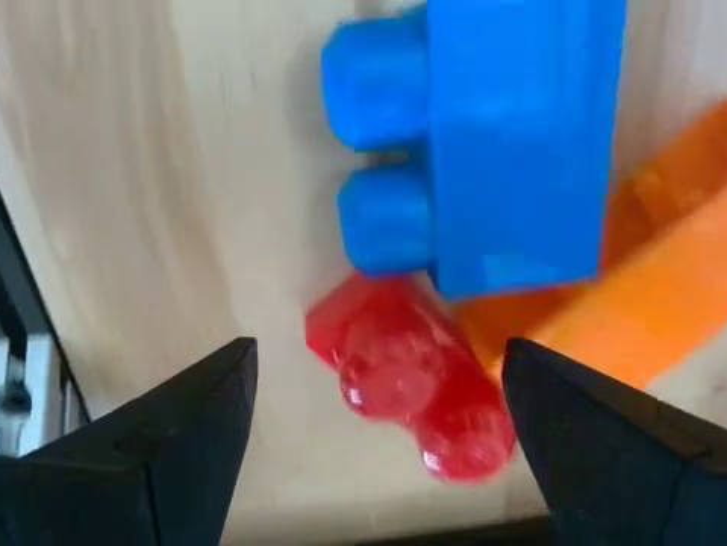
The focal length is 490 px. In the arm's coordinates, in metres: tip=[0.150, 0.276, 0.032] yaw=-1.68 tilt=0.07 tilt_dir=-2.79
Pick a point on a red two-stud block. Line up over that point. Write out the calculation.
Red two-stud block: at (415, 384)
Where the gripper would land: (378, 331)
Gap right in the picture ≈ 0.009 m
Gap up in the picture ≈ -0.012 m
Picture right, in the arm's axes = (cos(yaw), sin(yaw)) = (cos(-1.68), sin(-1.68)) = (-0.109, -0.994)
Picture up, in the arm's axes = (-sin(yaw), cos(yaw)) = (0.994, -0.109)
Move = gap right × picture right + gap up × picture up = 0.009 × (-0.109, -0.994) + (-0.012) × (0.994, -0.109) = (-0.013, -0.008) m
Goal = tip + move = (0.150, 0.276) + (-0.013, -0.008) = (0.137, 0.268) m
Length of the move = √((-0.013)² + (-0.008)²) = 0.015 m
Lined up before moving (within 0.02 m)? 0.015 < 0.02, so yes
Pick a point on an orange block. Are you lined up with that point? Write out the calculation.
Orange block: at (712, 211)
Where the gripper would land: (378, 331)
Gap right in the picture ≈ 0.080 m
Gap up in the picture ≈ 0.028 m
Picture right, in the arm's axes = (cos(yaw), sin(yaw)) = (cos(-1.68), sin(-1.68)) = (-0.109, -0.994)
Picture up, in the arm's axes = (-sin(yaw), cos(yaw)) = (0.994, -0.109)
Move = gap right × picture right + gap up × picture up = 0.080 × (-0.109, -0.994) + 0.028 × (0.994, -0.109) = (0.019, -0.083) m
Goal = tip + move = (0.150, 0.276) + (0.019, -0.083) = (0.169, 0.193) m
Length of the move = √(0.019² + (-0.083)²) = 0.085 m
Lined up (within 0.02 m)? 0.085 ≥ 0.02, so no
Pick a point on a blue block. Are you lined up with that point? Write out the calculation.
Blue block: at (470, 82)
Where the gripper would land: (378, 331)
Gap right in the picture ≈ 0.017 m
Gap up in the picture ≈ 0.057 m
Picture right, in the arm's axes = (cos(yaw), sin(yaw)) = (cos(-1.68), sin(-1.68)) = (-0.109, -0.994)
Picture up, in the arm's axes = (-sin(yaw), cos(yaw)) = (0.994, -0.109)
Move = gap right × picture right + gap up × picture up = 0.017 × (-0.109, -0.994) + 0.057 × (0.994, -0.109) = (0.055, -0.023) m
Goal = tip + move = (0.150, 0.276) + (0.055, -0.023) = (0.205, 0.253) m
Length of the move = √(0.055² + (-0.023)²) = 0.060 m
Lined up (within 0.02 m)? 0.060 ≥ 0.02, so no
